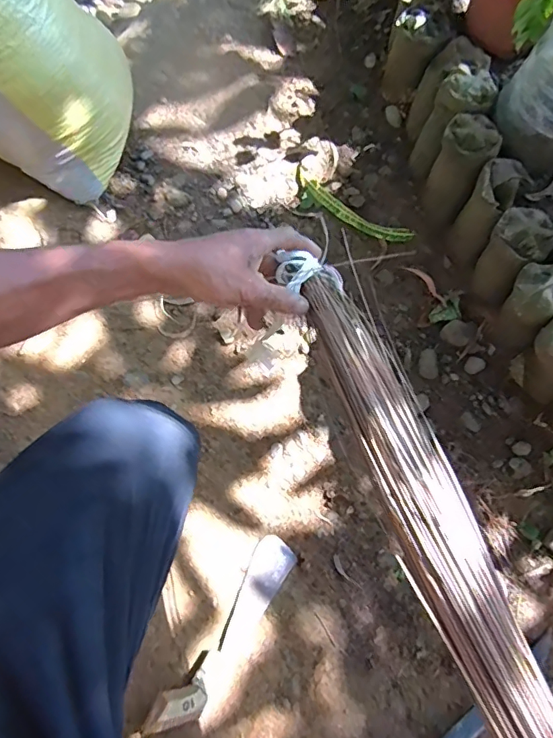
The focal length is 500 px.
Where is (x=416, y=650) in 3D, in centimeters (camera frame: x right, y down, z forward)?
(20.5, 41.3, 74.5)

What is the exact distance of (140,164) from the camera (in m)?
0.942

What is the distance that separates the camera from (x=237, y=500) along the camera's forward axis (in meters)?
0.769

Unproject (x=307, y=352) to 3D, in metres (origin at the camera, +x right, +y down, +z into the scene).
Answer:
(0.054, -0.029, 0.870)

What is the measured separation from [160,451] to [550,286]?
1.980 feet

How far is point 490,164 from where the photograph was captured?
78.8 centimetres

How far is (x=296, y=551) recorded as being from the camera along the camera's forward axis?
769 millimetres

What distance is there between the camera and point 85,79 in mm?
757

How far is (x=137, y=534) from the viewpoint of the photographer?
15.15 inches

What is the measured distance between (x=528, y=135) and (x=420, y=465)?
623 mm

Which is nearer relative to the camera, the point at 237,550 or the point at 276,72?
the point at 237,550

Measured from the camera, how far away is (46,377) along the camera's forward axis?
2.555 ft

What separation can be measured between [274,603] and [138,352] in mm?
436

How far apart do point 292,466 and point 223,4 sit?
93.2 cm

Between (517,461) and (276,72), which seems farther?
(276,72)

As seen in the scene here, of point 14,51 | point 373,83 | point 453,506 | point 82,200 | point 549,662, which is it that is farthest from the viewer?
point 373,83

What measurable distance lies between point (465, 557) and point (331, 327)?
0.738 feet

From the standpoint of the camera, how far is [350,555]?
0.778m

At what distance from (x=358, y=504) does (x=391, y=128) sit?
27.66 inches

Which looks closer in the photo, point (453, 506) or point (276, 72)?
point (453, 506)

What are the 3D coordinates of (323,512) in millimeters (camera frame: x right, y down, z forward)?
(73, 226, 794)

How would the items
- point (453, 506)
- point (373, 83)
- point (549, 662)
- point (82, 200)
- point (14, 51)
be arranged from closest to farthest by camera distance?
1. point (453, 506)
2. point (14, 51)
3. point (549, 662)
4. point (82, 200)
5. point (373, 83)

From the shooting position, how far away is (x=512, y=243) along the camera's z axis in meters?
0.761
